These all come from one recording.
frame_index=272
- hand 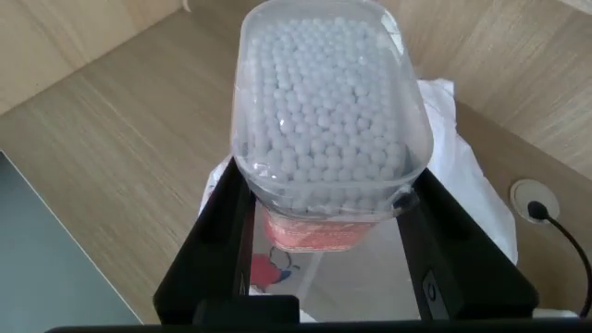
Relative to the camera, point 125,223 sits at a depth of 35 centimeters.
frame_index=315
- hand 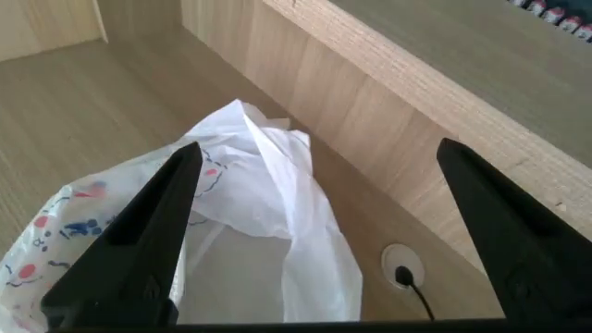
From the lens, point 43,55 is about 45 centimeters away.
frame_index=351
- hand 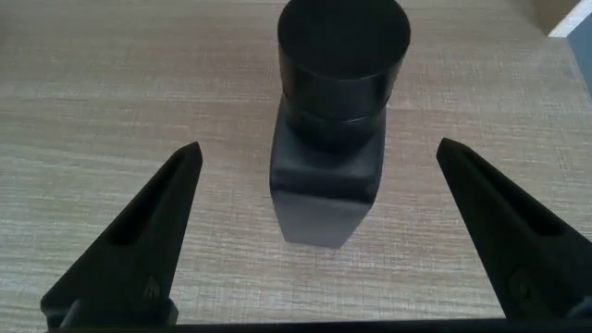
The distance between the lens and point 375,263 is 17 centimeters.
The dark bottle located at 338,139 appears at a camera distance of 8 centimeters.
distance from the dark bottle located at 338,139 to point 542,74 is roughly 23 centimeters
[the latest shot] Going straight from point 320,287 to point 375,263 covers 3 centimeters.
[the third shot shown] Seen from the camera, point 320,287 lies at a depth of 16 centimeters.
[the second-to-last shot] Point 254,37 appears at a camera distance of 48 centimeters.
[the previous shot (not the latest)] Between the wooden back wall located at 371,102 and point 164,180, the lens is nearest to point 164,180.
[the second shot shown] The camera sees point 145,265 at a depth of 7 centimeters.
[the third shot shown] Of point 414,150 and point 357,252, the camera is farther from point 414,150.
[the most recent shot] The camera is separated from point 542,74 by 22 centimeters.
